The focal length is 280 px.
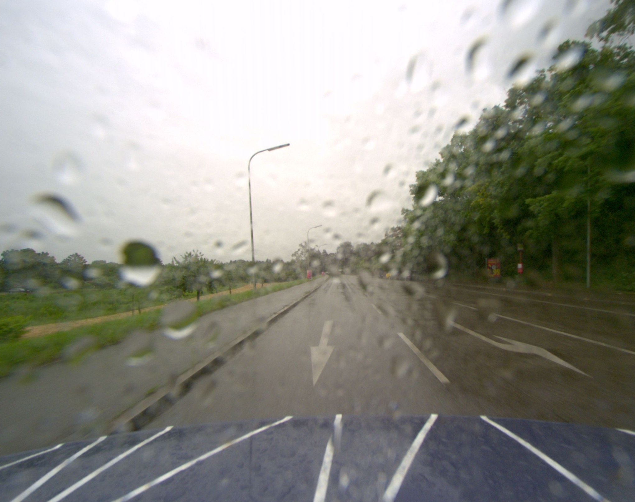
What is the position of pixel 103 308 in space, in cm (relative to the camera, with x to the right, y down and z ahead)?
(-2683, 738, 3763)

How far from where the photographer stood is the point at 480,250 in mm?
30201

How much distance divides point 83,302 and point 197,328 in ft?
160

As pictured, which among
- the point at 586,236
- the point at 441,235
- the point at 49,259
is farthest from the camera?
the point at 49,259

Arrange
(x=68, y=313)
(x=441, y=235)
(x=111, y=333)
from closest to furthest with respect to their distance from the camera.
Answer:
(x=111, y=333) → (x=441, y=235) → (x=68, y=313)

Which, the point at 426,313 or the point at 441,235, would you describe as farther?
the point at 441,235

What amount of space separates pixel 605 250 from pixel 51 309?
51.9m

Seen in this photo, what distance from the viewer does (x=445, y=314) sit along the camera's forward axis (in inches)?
370

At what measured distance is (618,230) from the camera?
16043 millimetres

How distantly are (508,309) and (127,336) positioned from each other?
1176 cm

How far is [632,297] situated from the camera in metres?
11.9

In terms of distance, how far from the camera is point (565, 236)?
58.9 feet

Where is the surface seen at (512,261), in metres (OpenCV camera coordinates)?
(19.14, 0.98, 26.16)

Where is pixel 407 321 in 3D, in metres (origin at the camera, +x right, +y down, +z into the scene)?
(2.81, 2.19, 8.40)

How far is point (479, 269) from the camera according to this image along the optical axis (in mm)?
29265

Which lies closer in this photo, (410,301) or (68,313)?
(410,301)

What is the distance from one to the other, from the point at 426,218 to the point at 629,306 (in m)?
15.6

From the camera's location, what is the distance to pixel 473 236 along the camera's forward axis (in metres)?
26.6

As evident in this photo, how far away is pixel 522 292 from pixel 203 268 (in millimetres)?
30749

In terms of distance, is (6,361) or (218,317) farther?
(218,317)

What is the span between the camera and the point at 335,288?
25.4 metres

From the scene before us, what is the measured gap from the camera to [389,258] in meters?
71.9

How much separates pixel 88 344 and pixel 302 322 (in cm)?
520
